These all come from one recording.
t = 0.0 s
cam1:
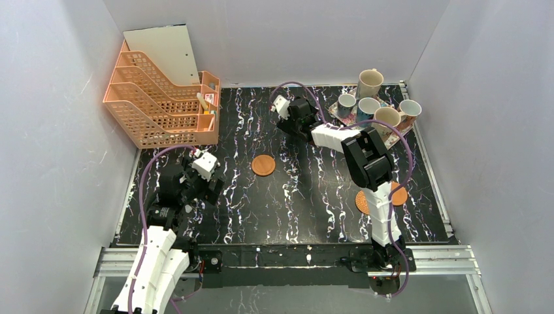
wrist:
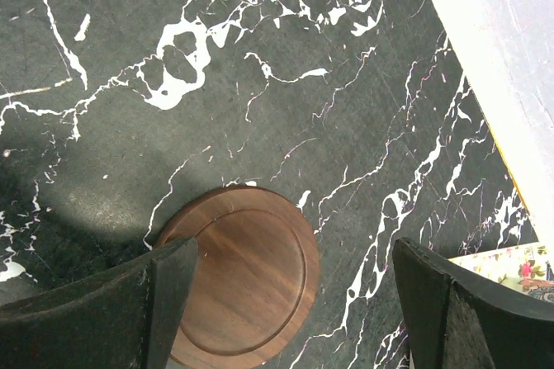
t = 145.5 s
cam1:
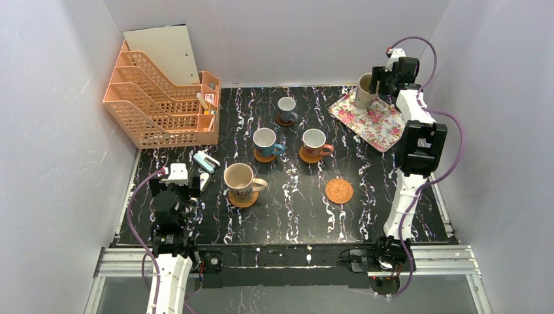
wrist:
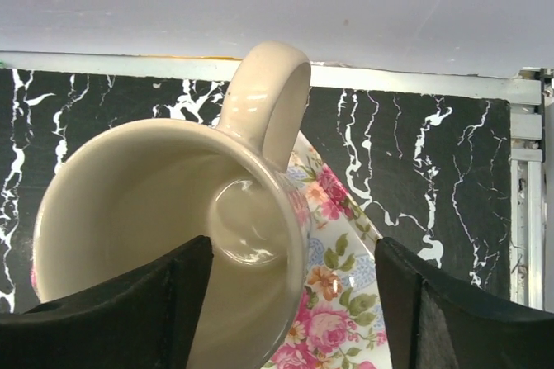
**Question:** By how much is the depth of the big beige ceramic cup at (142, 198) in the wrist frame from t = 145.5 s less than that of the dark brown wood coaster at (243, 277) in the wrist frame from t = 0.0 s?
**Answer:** 2.3 cm.

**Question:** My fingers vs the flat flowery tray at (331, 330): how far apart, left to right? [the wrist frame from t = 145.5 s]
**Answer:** 2.3 cm right.

